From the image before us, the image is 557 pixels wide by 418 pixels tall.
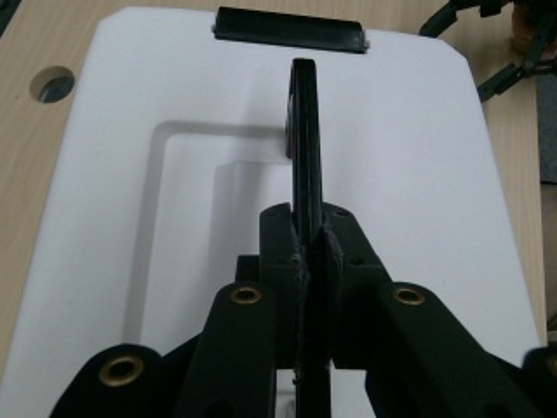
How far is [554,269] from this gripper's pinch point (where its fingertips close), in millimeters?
441

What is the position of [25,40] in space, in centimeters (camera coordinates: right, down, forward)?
(-29.6, -19.7, 42.8)

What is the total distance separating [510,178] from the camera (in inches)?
14.59

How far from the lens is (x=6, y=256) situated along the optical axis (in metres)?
0.341

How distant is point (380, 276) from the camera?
0.253 feet

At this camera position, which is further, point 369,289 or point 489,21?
point 489,21

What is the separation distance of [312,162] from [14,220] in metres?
0.357

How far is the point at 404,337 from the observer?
0.061m

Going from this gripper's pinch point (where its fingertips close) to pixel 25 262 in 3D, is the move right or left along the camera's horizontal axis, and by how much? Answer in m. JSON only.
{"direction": "left", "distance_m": 0.241}

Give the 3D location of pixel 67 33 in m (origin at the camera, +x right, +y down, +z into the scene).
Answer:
(-0.249, -0.206, 0.432)

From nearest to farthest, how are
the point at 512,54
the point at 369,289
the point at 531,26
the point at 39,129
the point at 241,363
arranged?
the point at 241,363, the point at 369,289, the point at 531,26, the point at 39,129, the point at 512,54

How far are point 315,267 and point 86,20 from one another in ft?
1.590

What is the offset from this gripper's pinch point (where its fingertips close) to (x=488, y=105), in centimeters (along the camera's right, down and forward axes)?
(21.3, -11.5, 28.7)

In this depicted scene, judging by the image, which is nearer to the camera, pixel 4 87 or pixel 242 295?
pixel 242 295

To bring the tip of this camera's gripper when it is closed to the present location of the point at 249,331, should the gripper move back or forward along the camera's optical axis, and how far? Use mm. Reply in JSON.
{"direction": "back", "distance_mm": 51}

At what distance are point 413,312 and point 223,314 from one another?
0.033 metres

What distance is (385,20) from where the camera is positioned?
44.3 centimetres

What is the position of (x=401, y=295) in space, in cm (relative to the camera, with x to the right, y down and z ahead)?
(2.3, 1.7, 7.3)

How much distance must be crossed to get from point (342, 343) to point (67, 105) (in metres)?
0.422

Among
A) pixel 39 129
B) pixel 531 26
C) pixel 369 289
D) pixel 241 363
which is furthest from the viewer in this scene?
pixel 39 129

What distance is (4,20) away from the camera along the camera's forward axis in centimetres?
140.5

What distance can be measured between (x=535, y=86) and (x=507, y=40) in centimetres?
6.5

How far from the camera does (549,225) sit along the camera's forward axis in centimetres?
43.9

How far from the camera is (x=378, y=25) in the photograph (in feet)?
1.445

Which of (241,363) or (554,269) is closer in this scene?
(241,363)

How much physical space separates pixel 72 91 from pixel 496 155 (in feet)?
1.473

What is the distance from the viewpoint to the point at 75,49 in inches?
16.71
